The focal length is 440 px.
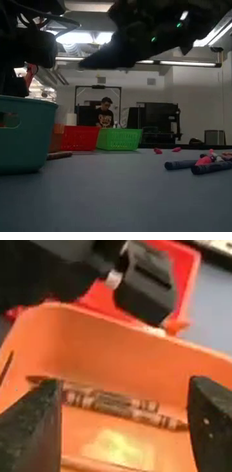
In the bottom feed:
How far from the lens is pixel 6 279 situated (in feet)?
0.463

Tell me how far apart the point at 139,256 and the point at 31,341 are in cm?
10.8

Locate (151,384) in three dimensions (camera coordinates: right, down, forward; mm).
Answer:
(24, 20, 308)

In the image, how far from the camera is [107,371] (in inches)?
12.07

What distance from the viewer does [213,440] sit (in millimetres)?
91

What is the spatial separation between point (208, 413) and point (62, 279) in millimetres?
71

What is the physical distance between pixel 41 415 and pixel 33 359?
0.218m

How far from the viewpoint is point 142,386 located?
1.017 feet

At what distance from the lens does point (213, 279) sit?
0.450 metres

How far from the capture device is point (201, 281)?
1.449 ft

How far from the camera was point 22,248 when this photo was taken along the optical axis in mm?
131

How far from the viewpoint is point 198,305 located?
1.358 feet

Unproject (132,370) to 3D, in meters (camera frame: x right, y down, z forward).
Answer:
(0.011, 0.009, 0.302)

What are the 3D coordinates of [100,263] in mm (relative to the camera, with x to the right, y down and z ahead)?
(-5, -30, 143)

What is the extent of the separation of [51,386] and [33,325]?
0.177 metres

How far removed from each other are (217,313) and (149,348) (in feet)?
0.491

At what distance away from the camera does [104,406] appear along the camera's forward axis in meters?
0.296
